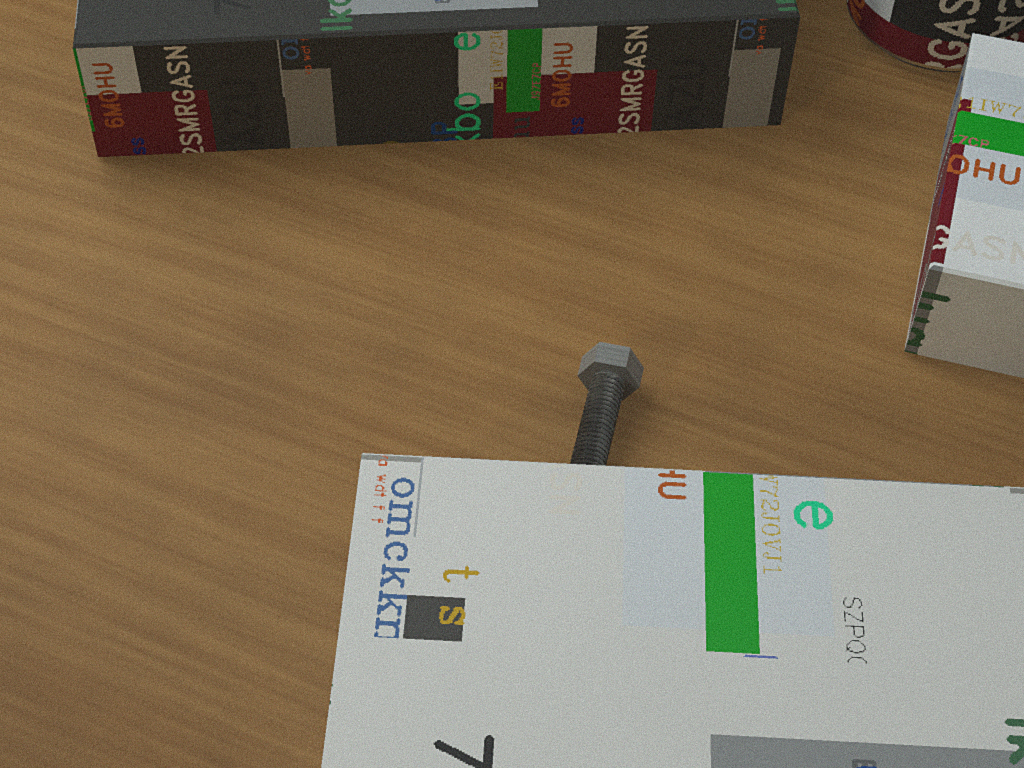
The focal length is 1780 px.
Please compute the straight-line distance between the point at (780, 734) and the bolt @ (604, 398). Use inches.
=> 3.9 in
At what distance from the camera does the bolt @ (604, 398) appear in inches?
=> 15.6 in
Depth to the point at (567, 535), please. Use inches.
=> 13.8 in
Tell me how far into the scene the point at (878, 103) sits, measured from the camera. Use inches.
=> 18.5 in
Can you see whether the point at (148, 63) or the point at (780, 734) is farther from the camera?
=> the point at (148, 63)
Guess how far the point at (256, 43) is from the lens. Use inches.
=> 16.8 in
